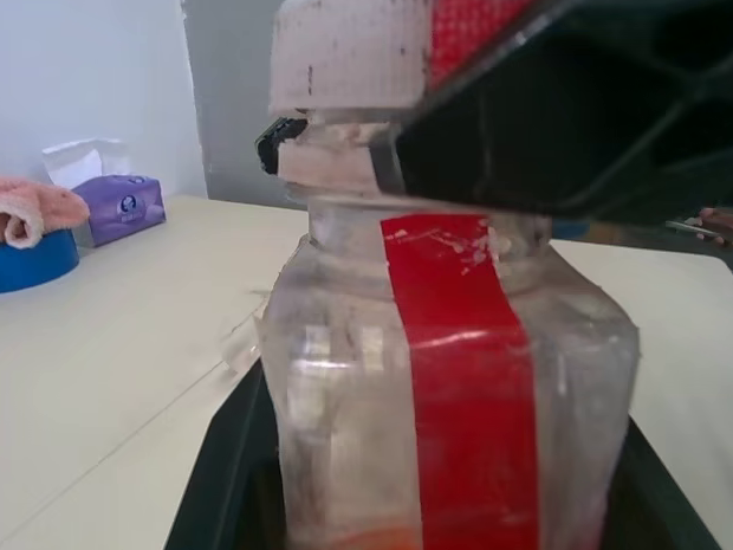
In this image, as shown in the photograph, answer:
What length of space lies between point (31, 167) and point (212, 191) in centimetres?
31.6

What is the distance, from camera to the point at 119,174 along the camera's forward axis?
61.2 centimetres

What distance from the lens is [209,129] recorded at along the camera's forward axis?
79.6cm

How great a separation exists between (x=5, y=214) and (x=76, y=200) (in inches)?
3.08

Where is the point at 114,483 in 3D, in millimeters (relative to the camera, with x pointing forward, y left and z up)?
(242, 133, -110)

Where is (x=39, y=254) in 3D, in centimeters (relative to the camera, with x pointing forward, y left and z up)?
(45.3, 32.2, 2.0)

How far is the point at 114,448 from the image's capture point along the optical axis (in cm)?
26.3

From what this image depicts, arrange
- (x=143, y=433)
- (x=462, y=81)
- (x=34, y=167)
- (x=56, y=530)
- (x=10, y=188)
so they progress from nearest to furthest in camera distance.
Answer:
(x=462, y=81)
(x=56, y=530)
(x=143, y=433)
(x=10, y=188)
(x=34, y=167)

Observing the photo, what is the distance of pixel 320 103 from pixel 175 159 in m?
0.79

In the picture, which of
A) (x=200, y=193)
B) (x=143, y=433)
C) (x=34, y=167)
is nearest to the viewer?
(x=143, y=433)

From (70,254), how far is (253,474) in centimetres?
53.0

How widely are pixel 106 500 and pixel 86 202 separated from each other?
412 millimetres

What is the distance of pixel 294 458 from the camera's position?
0.06m

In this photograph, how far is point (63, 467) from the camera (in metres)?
0.25

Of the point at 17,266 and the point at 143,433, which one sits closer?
the point at 143,433

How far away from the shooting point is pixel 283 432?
0.06 meters

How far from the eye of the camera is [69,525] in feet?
0.72

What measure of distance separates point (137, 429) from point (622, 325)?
0.946 ft

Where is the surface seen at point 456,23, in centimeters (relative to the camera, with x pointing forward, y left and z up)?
(5.7, -1.1, 3.1)

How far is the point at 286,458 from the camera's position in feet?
0.20

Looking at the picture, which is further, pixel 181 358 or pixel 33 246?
pixel 33 246

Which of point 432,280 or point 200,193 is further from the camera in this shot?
point 200,193

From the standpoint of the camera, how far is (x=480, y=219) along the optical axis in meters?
0.06
